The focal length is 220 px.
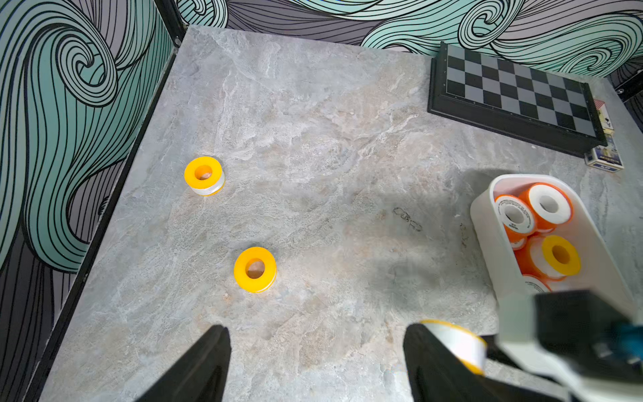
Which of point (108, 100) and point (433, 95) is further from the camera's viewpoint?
point (433, 95)

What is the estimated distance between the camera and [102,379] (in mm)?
287

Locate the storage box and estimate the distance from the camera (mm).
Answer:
(487,236), 369 mm

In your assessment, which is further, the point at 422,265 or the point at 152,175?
the point at 152,175

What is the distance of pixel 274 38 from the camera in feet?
1.863

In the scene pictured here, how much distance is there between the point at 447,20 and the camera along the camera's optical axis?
20.69 inches

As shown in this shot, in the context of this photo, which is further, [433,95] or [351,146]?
[433,95]

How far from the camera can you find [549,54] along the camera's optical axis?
565 millimetres

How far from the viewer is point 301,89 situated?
0.506 meters

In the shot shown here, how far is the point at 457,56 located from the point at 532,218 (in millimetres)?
380

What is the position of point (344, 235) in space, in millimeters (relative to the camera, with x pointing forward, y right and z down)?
(379, 45, 50)

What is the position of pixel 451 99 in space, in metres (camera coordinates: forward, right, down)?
(0.475, 0.283, -0.206)

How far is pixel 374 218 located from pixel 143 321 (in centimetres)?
37.5

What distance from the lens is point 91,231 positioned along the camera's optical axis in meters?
0.371

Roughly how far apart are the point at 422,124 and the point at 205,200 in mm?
460

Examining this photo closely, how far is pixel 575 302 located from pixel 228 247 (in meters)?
0.371

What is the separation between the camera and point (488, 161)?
0.460 m

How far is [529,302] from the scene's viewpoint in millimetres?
145
